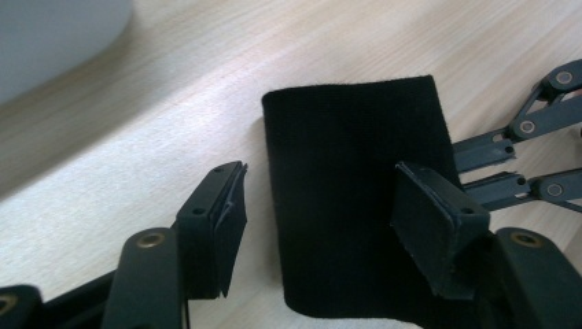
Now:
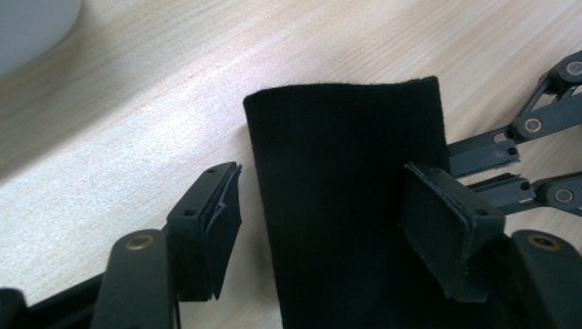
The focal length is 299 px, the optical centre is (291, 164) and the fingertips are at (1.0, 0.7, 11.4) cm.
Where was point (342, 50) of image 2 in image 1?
[356, 56]
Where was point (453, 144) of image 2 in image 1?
[456, 143]
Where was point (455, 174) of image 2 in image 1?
[457, 170]
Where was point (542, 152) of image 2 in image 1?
[538, 151]
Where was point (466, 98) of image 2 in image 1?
[466, 103]
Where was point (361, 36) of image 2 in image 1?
[374, 44]
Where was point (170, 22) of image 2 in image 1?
[205, 27]
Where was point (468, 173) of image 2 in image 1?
[469, 169]
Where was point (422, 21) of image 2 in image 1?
[428, 32]
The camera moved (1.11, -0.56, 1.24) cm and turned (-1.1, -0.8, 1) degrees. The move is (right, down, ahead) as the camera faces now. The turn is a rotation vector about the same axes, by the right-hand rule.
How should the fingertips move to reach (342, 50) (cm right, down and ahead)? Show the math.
Match in image 1: (356, 56)
Lens distortion: small
With the camera's turn undone = (356, 56) rotated by (1.1, 0.8, -1) degrees = (359, 48)
Disparity in x = 359 - 342 = 17 px
Pixels from centre = 359 - 291 = 68 px
Depth = (focal length * move right - pixels from centre * move ahead) / disparity = (299 * 1.11 - 68 * 1.24) / 17 = (331.89 - 84.32) / 17 = 247.57 / 17 = 14.6 cm
Right of the camera = (x - centre x) * depth / focal length = (342 - 291) * 14.6 / 299 = 2.5 cm
Down from the camera = (y - centre y) * depth / focal length = (50 - 164) * 14.6 / 299 = -5.6 cm
Offset = (right, down, depth) - fingertips = (2.5, -5.6, 14.6) - (1.0, 0.7, 11.4) = (1.5, -6.3, 3.2) cm
Would the fingertips close on that exact spot? no
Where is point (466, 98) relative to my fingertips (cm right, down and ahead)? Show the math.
Match in image 1: (466, 103)
Lens distortion: small
With the camera's turn undone = (466, 103) rotated by (1.1, 0.8, -1) degrees = (471, 93)
Disparity in x = 471 - 466 = 5 px, too small to triangulate
Depth by eye: about 16.1 cm
Right of the camera = (x - centre x) * depth / focal length = (466 - 291) * 16.1 / 299 = 9.4 cm
Down from the camera = (y - centre y) * depth / focal length = (98 - 164) * 16.1 / 299 = -3.6 cm
Offset = (right, down, depth) - fingertips = (9.4, -3.6, 16.1) - (1.0, 0.7, 11.4) = (8.4, -4.3, 4.7) cm
Would the fingertips close on that exact spot? no
